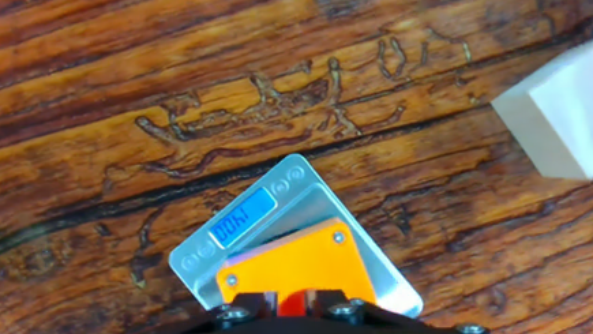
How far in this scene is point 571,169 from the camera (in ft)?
1.145

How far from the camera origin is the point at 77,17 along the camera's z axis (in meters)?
0.389

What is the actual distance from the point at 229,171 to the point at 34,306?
0.485 feet

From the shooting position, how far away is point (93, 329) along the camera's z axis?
1.281ft

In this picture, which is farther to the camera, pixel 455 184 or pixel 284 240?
pixel 455 184

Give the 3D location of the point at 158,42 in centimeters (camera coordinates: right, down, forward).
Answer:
(-8.8, -7.9, 39.0)

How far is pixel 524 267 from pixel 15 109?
13.32 inches

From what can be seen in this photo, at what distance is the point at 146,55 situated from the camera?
1.280 ft

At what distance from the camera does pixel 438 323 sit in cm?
39.7

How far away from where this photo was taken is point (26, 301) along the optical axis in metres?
0.390

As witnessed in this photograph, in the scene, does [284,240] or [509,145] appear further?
[509,145]

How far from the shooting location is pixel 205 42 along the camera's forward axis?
39.0cm

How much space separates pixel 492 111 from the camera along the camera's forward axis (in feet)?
1.301

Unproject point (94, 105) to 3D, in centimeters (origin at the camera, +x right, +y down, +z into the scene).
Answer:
(-12.8, -3.9, 38.9)

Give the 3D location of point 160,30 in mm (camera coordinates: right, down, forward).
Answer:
(-87, -87, 390)

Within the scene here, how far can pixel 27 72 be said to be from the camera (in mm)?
389

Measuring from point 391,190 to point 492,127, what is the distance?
0.251 feet

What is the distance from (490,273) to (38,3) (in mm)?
335

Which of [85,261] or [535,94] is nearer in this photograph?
[535,94]

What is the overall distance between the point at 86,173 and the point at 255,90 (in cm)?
11.9

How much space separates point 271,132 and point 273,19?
73 millimetres
